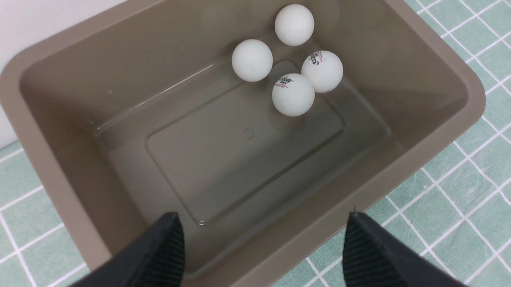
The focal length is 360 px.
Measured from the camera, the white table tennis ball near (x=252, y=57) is 33 cm away.
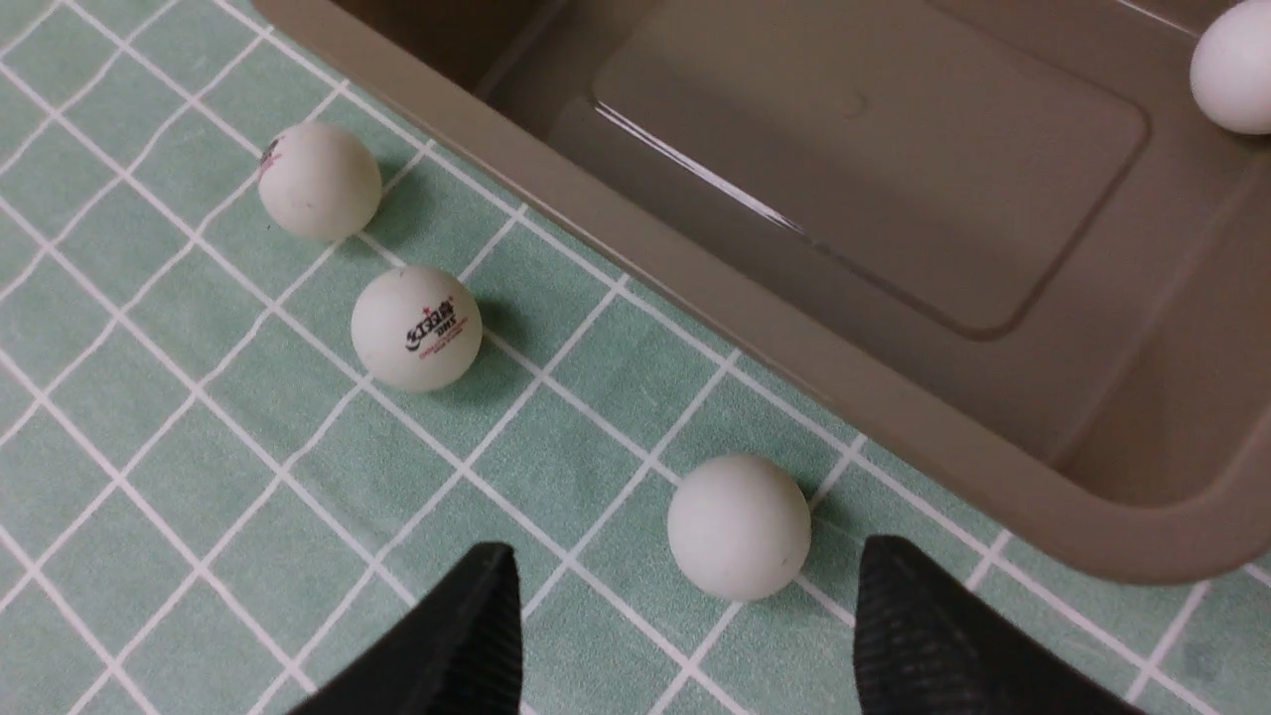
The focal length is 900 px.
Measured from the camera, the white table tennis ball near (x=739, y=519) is 24 cm away.
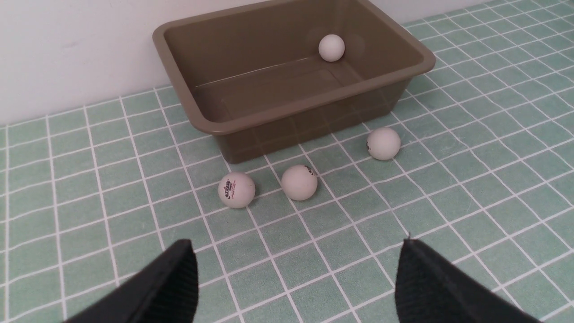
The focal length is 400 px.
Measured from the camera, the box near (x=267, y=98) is 57 cm away.
